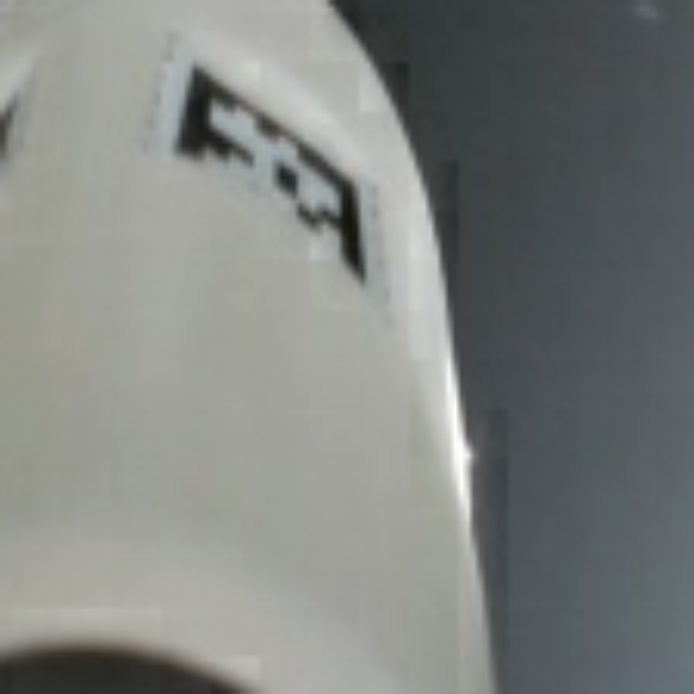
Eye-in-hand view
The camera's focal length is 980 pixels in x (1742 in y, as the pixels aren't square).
How far into the scene is pixel (566, 3), counting from the camera?
[A] 36.1 centimetres
[B] 16.6 centimetres
=> [B] 16.6 centimetres
Can you estimate how far pixel (405, 3) is from pixel (474, 374)?
[A] 3.9 centimetres
[B] 2.1 centimetres
=> [A] 3.9 centimetres
How far is it from pixel (517, 430) over to pixel (566, 368)?
=> 1.1 centimetres.
Pixel (517, 430) is how far from the camera?
[A] 29.8 centimetres
[B] 17.8 centimetres
=> [B] 17.8 centimetres
